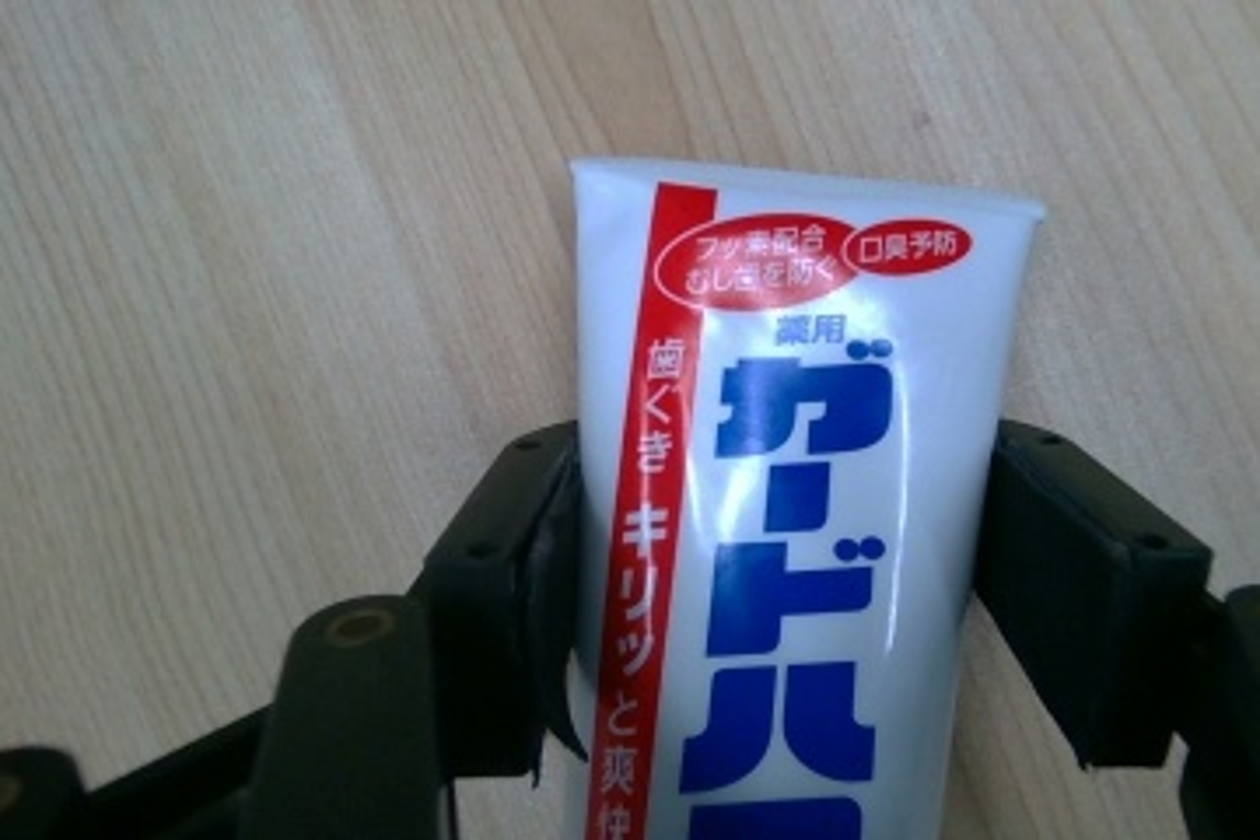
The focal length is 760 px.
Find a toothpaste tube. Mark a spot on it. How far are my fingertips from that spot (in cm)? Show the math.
Where the fingertips would meet: at (779, 478), depth ≈ 11.2 cm
Toothpaste tube: at (796, 302), depth ≈ 9.1 cm
Ahead = object depth − fingertip depth = 9.1 − 11.2 = -2.1 cm
Right of the fingertips ≈ 0.0 cm
Down from the fingertips ≈ -2.3 cm
Total distance = √(ahead² + right² + down²) = √((-2.1)² + 0.0² + (-2.3)²) = 3.1 cm
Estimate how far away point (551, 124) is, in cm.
11.0
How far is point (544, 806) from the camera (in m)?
0.10
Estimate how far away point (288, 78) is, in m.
0.11
